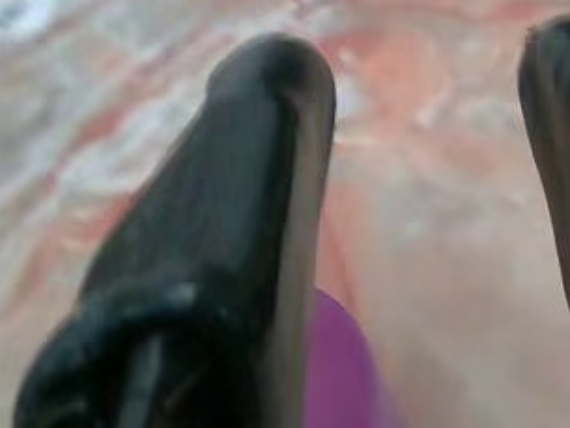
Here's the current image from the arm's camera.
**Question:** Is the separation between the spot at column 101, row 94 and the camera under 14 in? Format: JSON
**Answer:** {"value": false}

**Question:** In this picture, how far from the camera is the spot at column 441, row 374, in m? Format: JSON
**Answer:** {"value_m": 0.242}

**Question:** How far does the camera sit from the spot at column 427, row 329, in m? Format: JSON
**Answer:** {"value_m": 0.256}

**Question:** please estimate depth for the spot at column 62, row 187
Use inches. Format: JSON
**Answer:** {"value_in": 16.9}

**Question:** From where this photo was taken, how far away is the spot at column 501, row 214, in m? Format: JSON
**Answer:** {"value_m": 0.274}

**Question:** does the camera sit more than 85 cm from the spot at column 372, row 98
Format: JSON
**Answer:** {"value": false}

